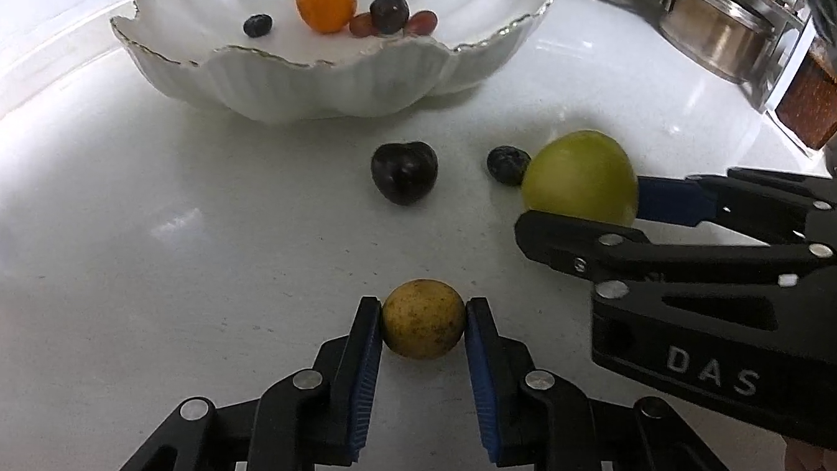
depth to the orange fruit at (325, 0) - 9.0 in.
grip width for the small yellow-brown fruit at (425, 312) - 1.0 in.
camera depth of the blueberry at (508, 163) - 6.9 in.
